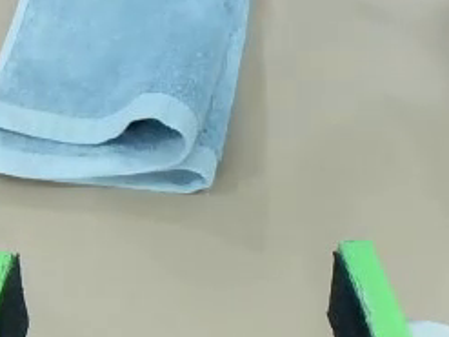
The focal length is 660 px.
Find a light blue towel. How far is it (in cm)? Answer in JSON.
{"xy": [109, 90], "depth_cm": 45.1}
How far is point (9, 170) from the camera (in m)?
0.417
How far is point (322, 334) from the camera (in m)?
0.351
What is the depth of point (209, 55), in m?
0.459
